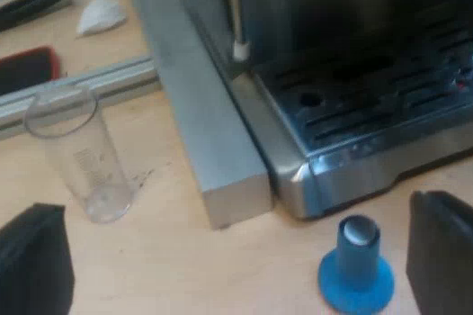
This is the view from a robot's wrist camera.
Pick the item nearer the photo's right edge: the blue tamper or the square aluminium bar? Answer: the blue tamper
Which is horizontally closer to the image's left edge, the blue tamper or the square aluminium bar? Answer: the square aluminium bar
